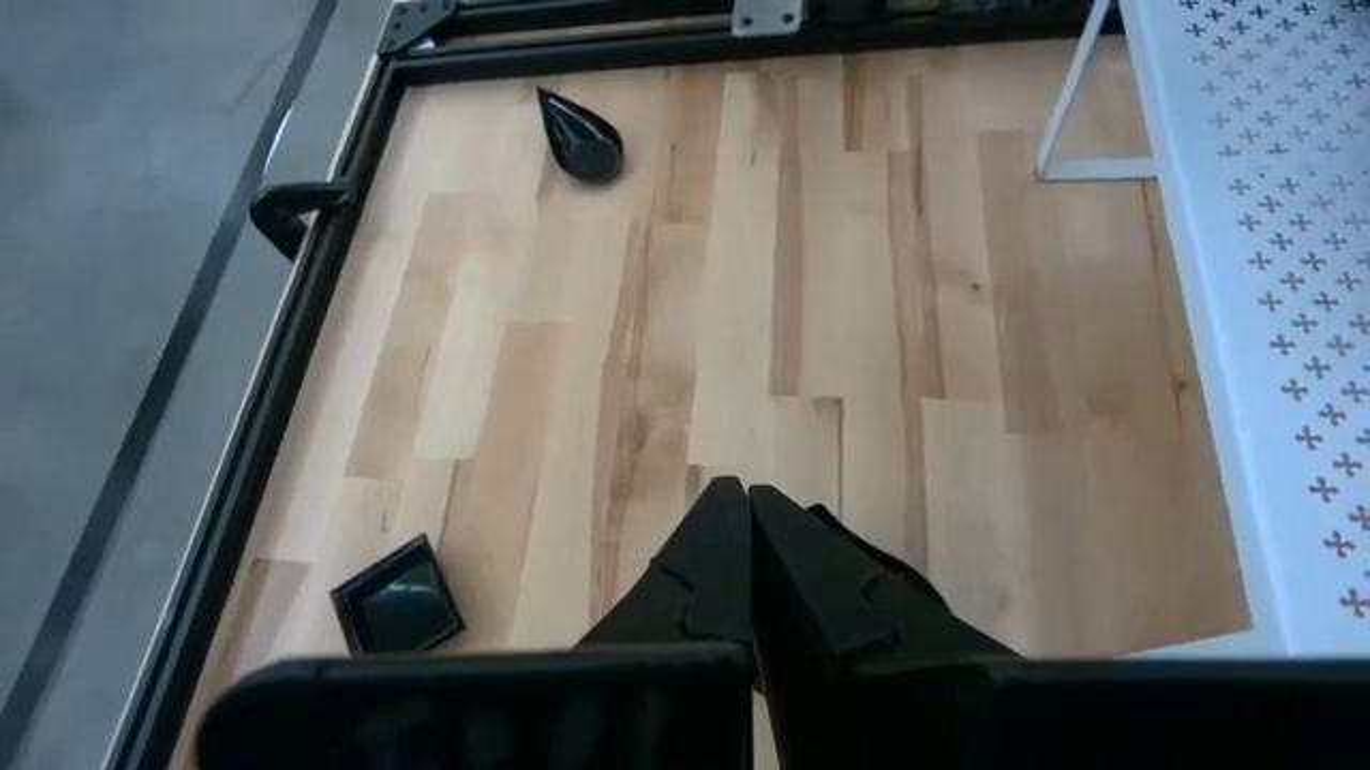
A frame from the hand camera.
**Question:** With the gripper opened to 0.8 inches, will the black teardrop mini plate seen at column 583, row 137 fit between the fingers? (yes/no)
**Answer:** No

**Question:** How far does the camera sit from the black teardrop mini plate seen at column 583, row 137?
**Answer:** 49.9 centimetres

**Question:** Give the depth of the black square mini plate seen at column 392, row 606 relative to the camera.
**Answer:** 38.2 centimetres

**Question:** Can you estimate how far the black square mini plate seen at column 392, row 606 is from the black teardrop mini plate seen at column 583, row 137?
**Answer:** 33.6 centimetres

